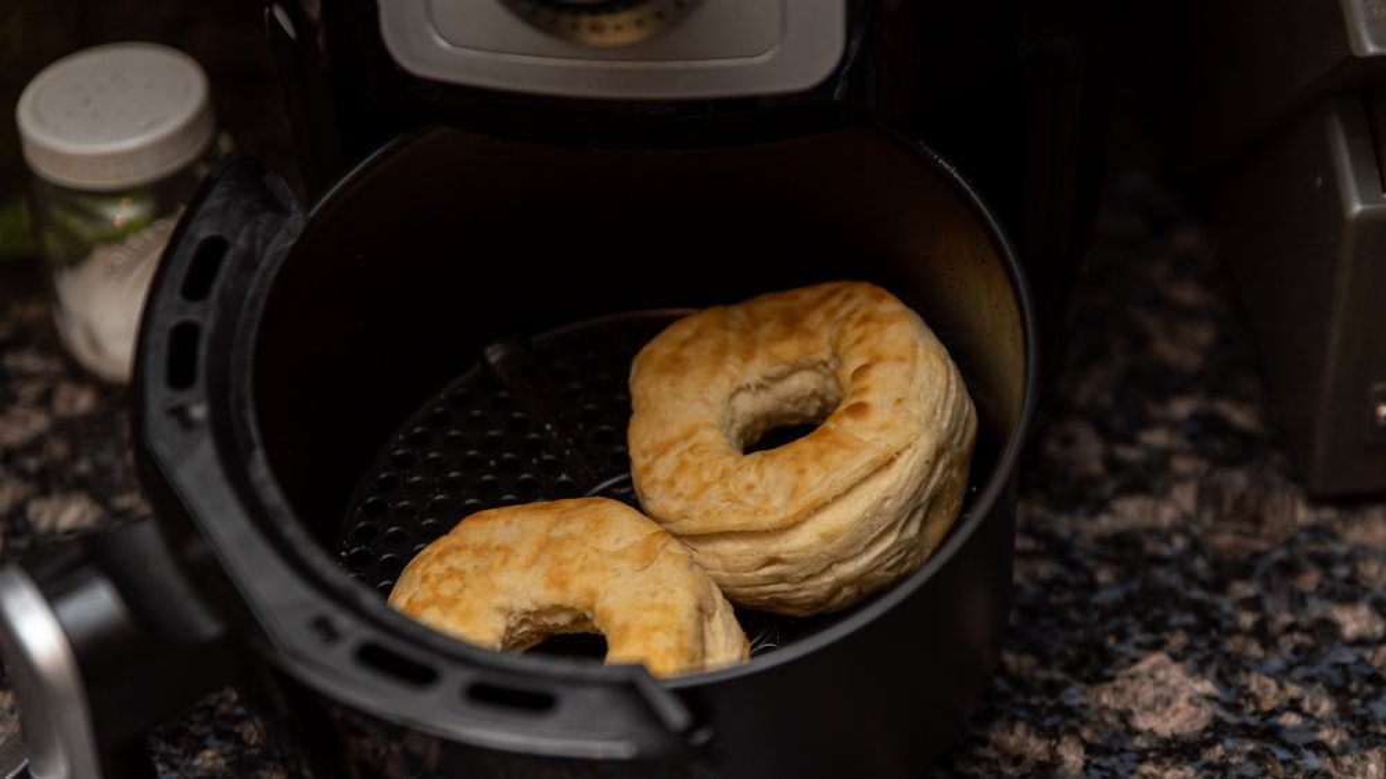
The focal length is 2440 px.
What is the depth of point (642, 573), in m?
0.65
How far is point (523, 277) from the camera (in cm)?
74.6
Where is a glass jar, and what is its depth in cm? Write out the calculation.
Pixel: (111, 185)
Edge pixels: (89, 370), (130, 43)
Apparent span = sqrt((130 - 89)^2 + (370 - 43)^2) = 330 px
True span: about 10.5 cm
Depth = focal length * true span / apparent span = 2440 * 10.5 / 330 = 77.6 cm
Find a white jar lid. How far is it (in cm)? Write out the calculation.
Pixel: (115, 117)
Edge pixels: (20, 135), (208, 99)
Apparent span = sqrt((208 - 20)^2 + (135 - 99)^2) = 191 px
True span: about 6.0 cm
Depth = focal length * true span / apparent span = 2440 * 6.0 / 191 = 76.6 cm
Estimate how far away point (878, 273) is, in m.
0.72
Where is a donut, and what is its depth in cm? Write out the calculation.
Pixel: (574, 587)
Edge pixels: (410, 562), (735, 617)
Apparent span = sqrt((735 - 410)^2 + (617 - 562)^2) = 330 px
True span: about 8.8 cm
Depth = focal length * true span / apparent span = 2440 * 8.8 / 330 = 65.1 cm
